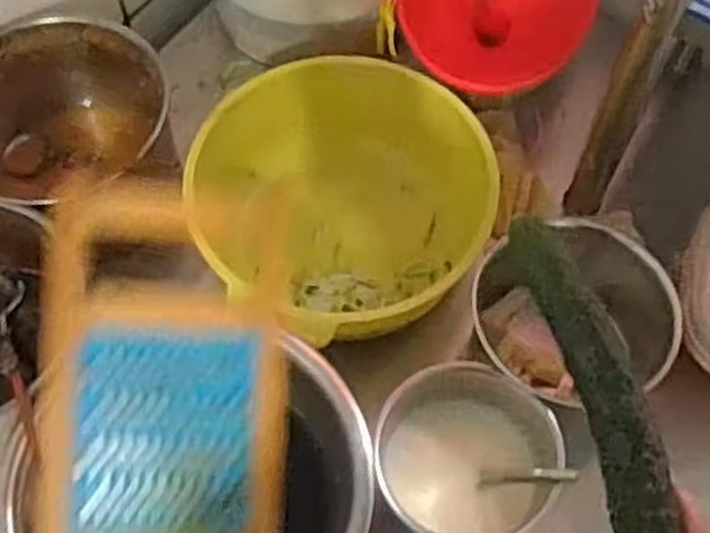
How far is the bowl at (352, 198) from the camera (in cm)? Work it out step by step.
Edges: (249, 79), (431, 311)
True size ≈ 26.4 cm
Apparent size = √((431 − 249)² + (311 − 79)²) = 295 px
Focal length ≈ 850 px
Distance from the camera = focal length × true size ÷ apparent size = 850 × 26.4 ÷ 295 = 76.1 cm
